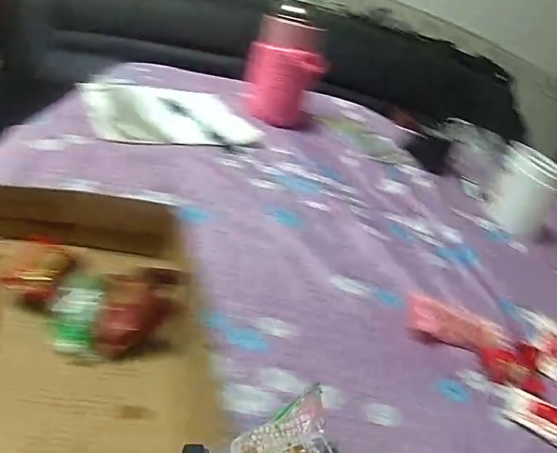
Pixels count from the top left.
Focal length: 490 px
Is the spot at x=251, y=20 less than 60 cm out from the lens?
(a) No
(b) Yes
(a) No

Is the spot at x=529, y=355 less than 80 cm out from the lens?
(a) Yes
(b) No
(a) Yes

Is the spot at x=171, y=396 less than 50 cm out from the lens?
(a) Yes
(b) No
(a) Yes

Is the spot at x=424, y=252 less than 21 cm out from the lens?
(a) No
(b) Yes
(a) No

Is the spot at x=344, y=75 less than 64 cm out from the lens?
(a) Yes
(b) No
(b) No

